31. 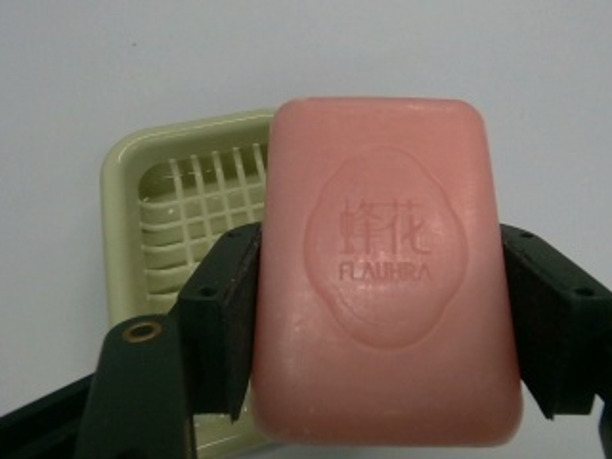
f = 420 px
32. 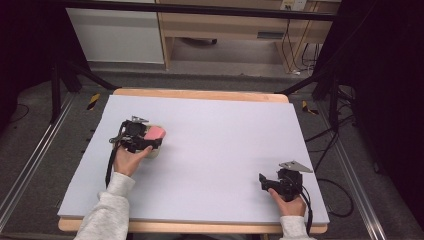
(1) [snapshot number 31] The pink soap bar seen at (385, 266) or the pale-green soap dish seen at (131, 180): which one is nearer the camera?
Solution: the pink soap bar
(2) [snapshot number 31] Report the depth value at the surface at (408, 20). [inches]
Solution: 9.5 inches
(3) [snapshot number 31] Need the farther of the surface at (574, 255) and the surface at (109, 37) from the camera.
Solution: the surface at (109, 37)
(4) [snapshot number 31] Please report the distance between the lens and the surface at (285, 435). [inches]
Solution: 3.0 inches
